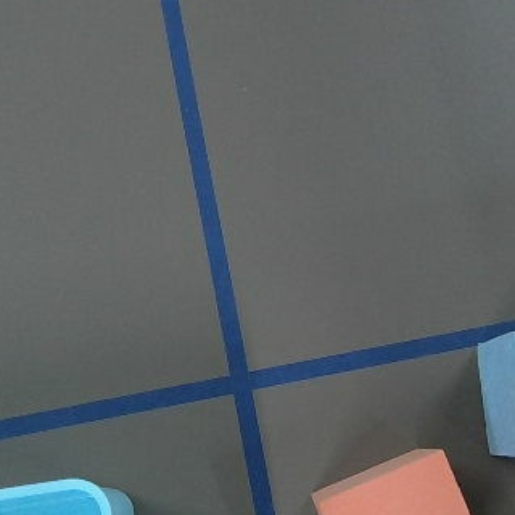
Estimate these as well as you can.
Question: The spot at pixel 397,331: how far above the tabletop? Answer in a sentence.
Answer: Its height is 0.0 inches.

